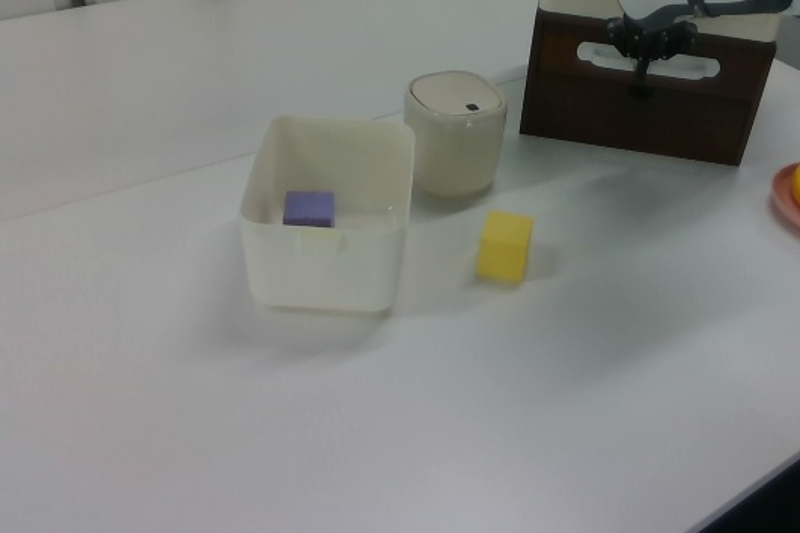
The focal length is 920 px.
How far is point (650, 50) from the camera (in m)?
1.272
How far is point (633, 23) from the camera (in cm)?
121.7
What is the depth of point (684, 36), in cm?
123.6
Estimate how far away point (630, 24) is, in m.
1.220
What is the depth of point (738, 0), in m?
0.865
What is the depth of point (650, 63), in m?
1.287
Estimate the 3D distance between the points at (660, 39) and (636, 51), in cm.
4.7
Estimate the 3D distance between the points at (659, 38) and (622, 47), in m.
0.052
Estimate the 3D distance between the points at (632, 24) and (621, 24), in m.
0.016
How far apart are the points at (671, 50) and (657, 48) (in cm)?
2.1
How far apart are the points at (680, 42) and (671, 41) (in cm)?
2.5
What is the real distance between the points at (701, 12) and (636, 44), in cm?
35.2
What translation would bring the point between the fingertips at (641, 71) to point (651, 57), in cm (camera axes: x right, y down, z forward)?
0.7, -1.4, -4.3
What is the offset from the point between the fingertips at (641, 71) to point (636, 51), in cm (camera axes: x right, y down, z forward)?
-1.4, -2.2, -4.3
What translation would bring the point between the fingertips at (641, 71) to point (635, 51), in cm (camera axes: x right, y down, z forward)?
-1.6, -2.2, -4.3
